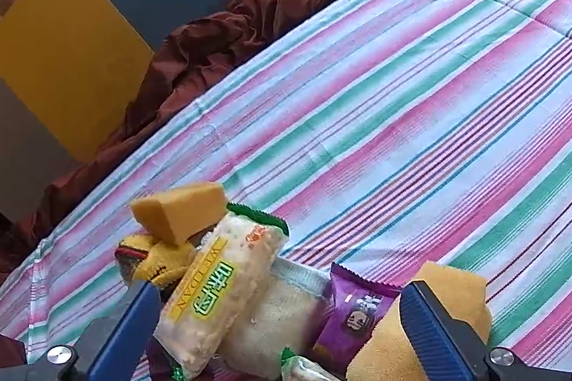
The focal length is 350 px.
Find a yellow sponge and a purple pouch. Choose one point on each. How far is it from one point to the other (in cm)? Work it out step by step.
Yellow sponge: at (177, 214), depth ≈ 24.6 cm
Purple pouch: at (359, 300), depth ≈ 16.2 cm
Gap across the image ≈ 11.9 cm
Depth gap = 24.6 - 16.2 = 8.4 cm
Distance = √(gap across the image² + depth gap²) = √(11.9² + 8.4²) = 14.6 cm
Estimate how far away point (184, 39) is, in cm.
53.6
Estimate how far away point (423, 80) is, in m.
0.27
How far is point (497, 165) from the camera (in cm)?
19.6
